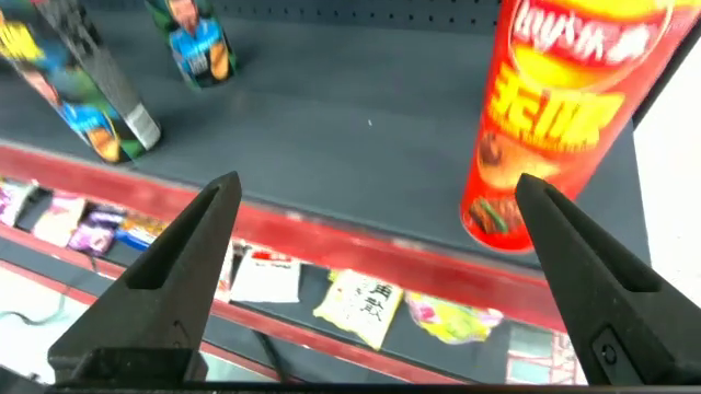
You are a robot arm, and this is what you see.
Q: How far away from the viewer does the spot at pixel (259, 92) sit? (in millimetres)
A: 394
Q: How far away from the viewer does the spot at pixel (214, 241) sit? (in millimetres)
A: 102
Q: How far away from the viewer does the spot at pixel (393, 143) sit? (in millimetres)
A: 321
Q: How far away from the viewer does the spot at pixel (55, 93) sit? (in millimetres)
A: 269
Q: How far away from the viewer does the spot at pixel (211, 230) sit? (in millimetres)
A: 100
